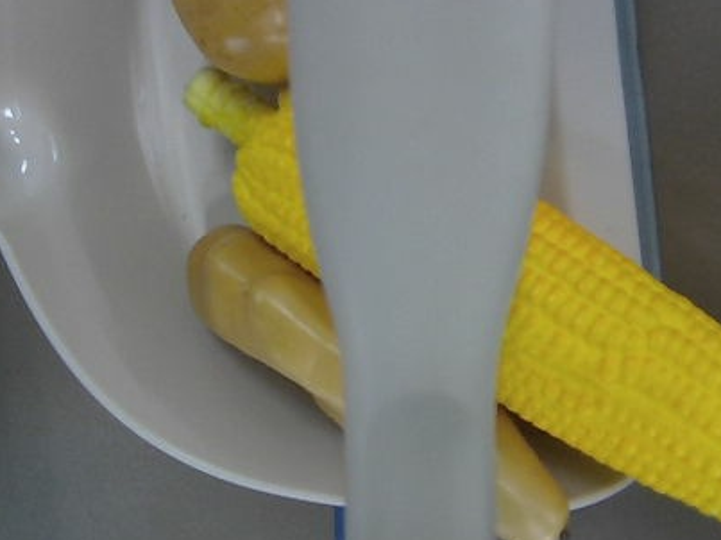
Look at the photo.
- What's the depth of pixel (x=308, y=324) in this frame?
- 23.5 centimeters
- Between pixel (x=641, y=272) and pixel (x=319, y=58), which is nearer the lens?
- pixel (x=319, y=58)
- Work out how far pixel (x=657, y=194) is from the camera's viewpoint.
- 22.3 centimeters
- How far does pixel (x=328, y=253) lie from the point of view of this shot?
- 13.6 centimeters
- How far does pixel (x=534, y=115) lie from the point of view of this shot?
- 12.6 centimeters
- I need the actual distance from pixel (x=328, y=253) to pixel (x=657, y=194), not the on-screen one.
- 12.3 centimeters
